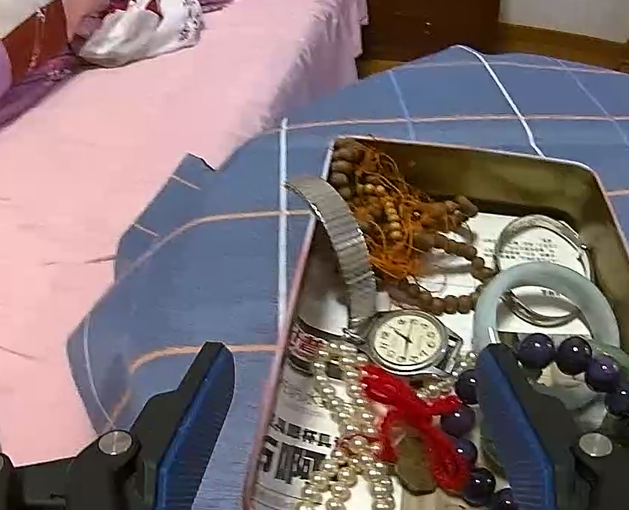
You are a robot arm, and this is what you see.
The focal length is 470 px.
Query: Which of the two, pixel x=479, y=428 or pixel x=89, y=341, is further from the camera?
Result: pixel x=89, y=341
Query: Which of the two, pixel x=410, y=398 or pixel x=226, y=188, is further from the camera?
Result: pixel x=226, y=188
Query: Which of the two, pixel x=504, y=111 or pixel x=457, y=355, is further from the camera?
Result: pixel x=504, y=111
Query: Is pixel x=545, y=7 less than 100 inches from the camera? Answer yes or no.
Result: Yes.
